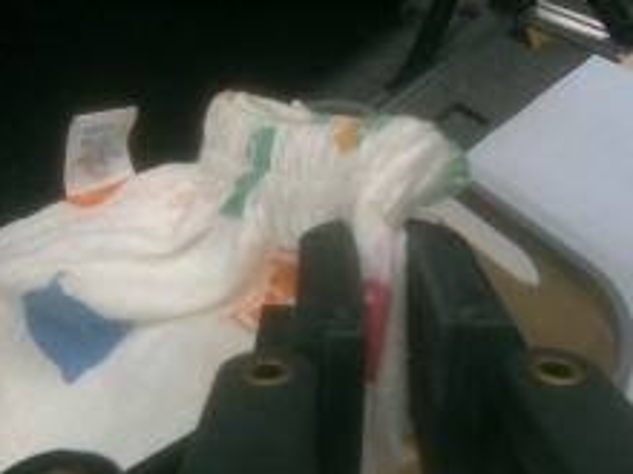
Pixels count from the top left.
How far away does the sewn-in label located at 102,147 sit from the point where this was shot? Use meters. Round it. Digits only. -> 0.18
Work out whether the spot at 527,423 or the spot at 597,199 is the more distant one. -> spot at 597,199
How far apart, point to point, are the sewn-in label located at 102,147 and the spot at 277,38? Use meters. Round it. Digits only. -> 1.15
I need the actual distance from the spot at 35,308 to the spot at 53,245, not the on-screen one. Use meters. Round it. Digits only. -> 0.02
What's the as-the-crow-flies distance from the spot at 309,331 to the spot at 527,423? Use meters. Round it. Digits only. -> 0.03
